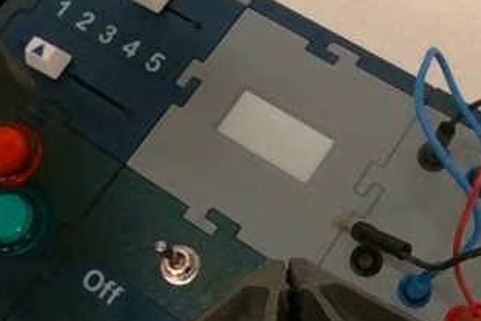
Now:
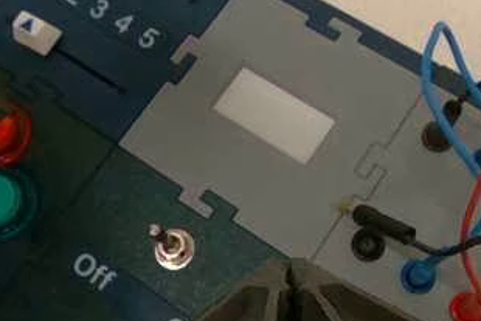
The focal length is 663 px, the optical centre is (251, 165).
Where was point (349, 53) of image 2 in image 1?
[348, 76]
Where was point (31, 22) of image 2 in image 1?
[43, 47]
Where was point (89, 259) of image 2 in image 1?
[97, 275]
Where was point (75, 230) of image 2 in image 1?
[84, 247]
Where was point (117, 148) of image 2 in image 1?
[124, 168]
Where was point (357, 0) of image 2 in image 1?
[356, 25]
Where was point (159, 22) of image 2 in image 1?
[164, 47]
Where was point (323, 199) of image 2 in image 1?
[323, 216]
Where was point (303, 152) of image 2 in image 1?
[303, 171]
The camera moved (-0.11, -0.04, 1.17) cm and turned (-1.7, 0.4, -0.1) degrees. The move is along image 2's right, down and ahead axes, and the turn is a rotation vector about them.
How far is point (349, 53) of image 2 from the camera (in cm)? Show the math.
Same point in image 1: (348, 76)
Lens distortion: small
Without the rotation = (348, 76) rotated by (1.7, -0.4, 0.1) degrees = (344, 56)
Parallax in x = 344 − 349 = -5 px, too small to triangulate
Depth by eye ≈ 29.8 cm
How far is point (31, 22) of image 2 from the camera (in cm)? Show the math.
Same point in image 1: (43, 47)
Lens distortion: small
Without the rotation = (43, 47) rotated by (1.7, -0.4, 0.1) degrees = (37, 26)
Parallax in x = 37 − 31 = 6 px, too small to triangulate
Depth by eye ≈ 30.2 cm
